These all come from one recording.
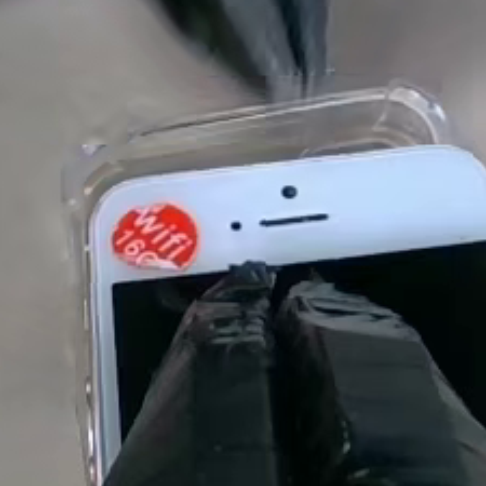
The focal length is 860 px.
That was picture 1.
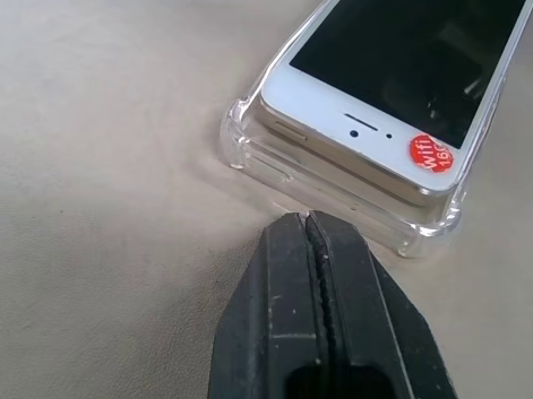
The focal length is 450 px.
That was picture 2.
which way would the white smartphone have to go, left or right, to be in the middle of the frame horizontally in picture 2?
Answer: left
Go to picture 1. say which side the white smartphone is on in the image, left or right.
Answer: right
